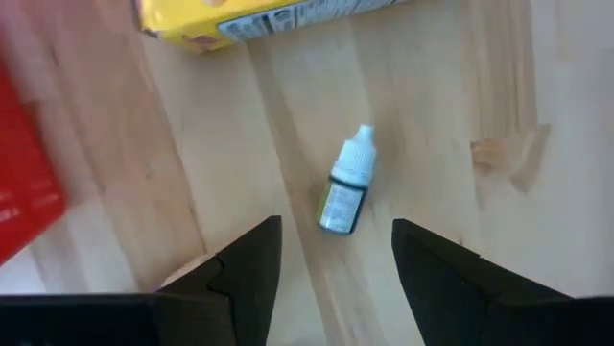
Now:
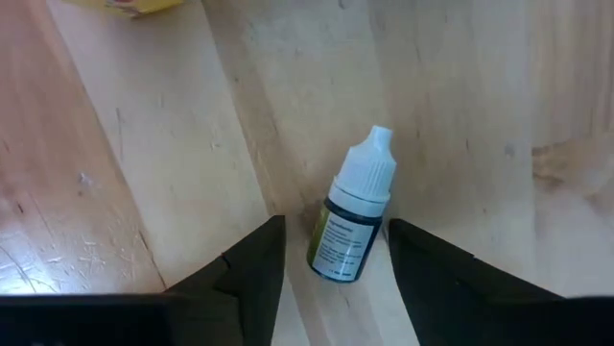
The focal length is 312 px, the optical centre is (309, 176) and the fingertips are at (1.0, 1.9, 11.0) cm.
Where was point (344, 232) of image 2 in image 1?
[342, 197]
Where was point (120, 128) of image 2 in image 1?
[182, 130]
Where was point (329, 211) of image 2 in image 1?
[331, 184]
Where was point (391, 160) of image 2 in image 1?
[373, 147]
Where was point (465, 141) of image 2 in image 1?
[425, 138]
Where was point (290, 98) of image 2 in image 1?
[302, 107]
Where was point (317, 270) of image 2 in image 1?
[322, 225]
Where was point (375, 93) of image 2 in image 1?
[361, 104]
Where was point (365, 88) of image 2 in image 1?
[354, 100]
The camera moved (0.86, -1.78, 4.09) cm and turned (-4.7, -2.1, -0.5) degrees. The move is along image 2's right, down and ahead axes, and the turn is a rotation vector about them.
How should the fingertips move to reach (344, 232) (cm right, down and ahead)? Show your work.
In image 1: (342, 197)
Lens distortion: small
Corrected for the turn = (342, 197) rotated by (4.7, 2.1, 0.5) degrees = (353, 172)
Disparity in y = 172 − 232 = -60 px
Pixels from centre = 172 − 176 = -4 px
Depth = (focal length × move down − pixels from centre × move ahead) ÷ disparity = (312 × (-1.78) − (-4) × 4.09) ÷ (-60) = (-555.36 − (-16.36)) ÷ (-60) = -539 ÷ (-60) = 9.0 cm
Right of the camera = (x − centre x) × depth ÷ focal length = (344 − 309) × 9.0 ÷ 312 = 1.0 cm
Down from the camera = (y − centre y) × depth ÷ focal length = (232 − 176) × 9.0 ÷ 312 = 1.6 cm
Offset = (right, down, depth) − fingertips = (1.0, 1.6, 9.0) − (1.0, 1.9, 11.0) = (0.0, -0.3, -2.0) cm
If I closed now, would that point be between the fingertips? yes
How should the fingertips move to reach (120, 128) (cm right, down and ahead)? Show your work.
In image 1: (182, 130)
Lens distortion: small
Corrected for the turn = (182, 130) rotated by (4.7, 2.1, 0.5) degrees = (194, 103)
Disparity in x = 194 − 120 = 74 px
Pixels from centre = 194 − 309 = -115 px
Depth = (focal length × move right − pixels from centre × move ahead) ÷ disparity = (312 × 0.86 − (-115) × 4.09) ÷ 74 = (268.32 − (-470.35)) ÷ 74 = 738.67 ÷ 74 = 10.0 cm
Right of the camera = (x − centre x) × depth ÷ focal length = (120 − 309) × 10.0 ÷ 312 = -6.1 cm
Down from the camera = (y − centre y) × depth ÷ focal length = (128 − 176) × 10.0 ÷ 312 = -1.5 cm
Offset = (right, down, depth) − fingertips = (-6.1, -1.5, 10.0) − (1.0, 1.9, 11.0) = (-7.1, -3.4, -1.0) cm
If I closed now, would that point be between the fingertips? no
